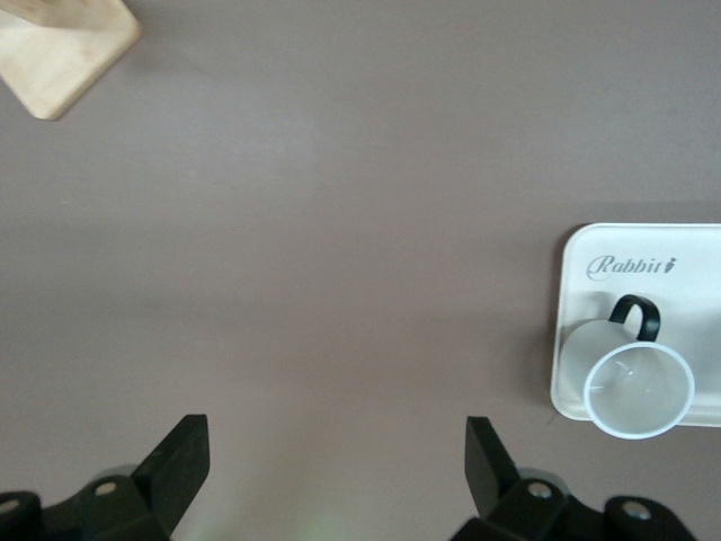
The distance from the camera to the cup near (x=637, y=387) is 46 centimetres.
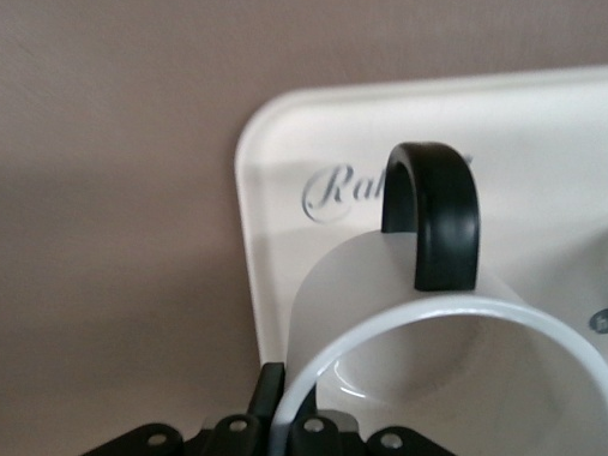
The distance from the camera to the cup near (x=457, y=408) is 19 centimetres.
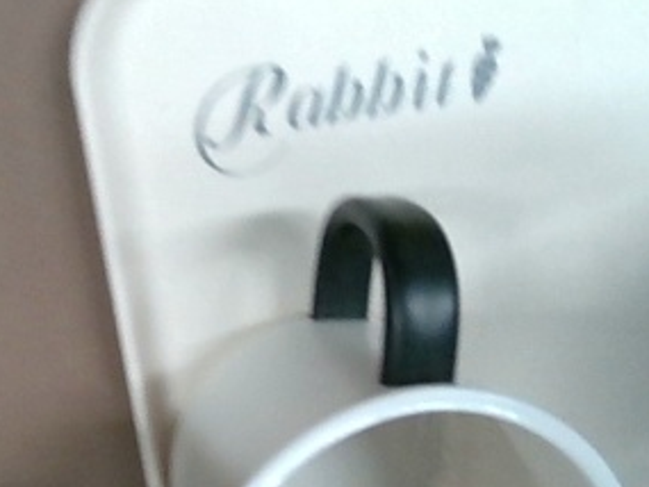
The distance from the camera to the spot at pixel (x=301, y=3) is 24 centimetres.
